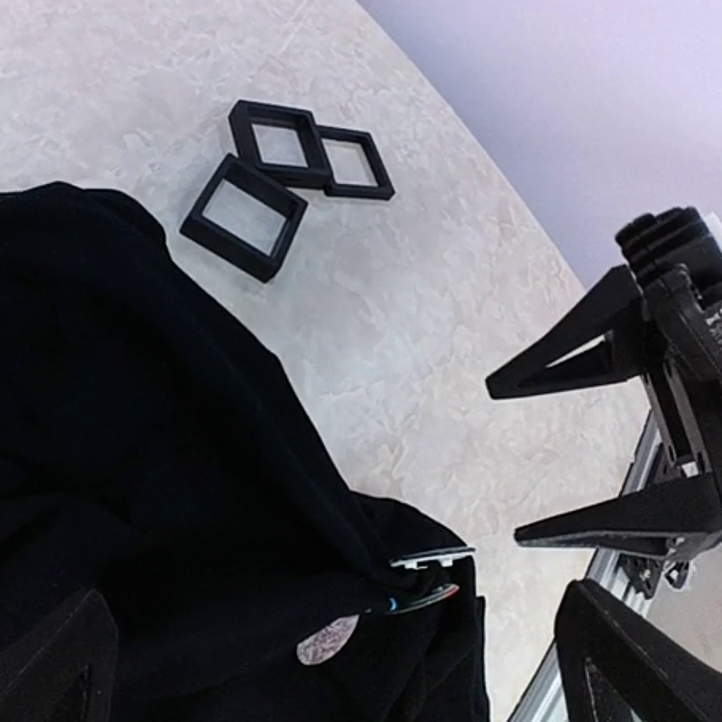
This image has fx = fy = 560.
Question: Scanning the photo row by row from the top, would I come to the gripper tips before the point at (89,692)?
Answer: Yes.

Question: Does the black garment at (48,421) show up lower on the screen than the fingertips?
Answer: No.

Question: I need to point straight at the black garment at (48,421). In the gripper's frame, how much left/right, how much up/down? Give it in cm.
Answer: Shift 14 centimeters left and 6 centimeters down.

